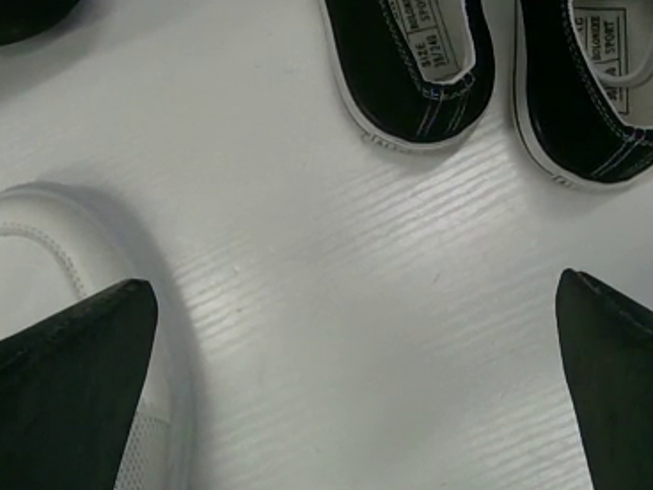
Measuring the gap starting at the white sneaker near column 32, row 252 and ending at the gripper, which direction would the ruler point, from the camera's view, right or left?
right
Facing the same way as the lens, would the white sneaker be off to your right or left?
left
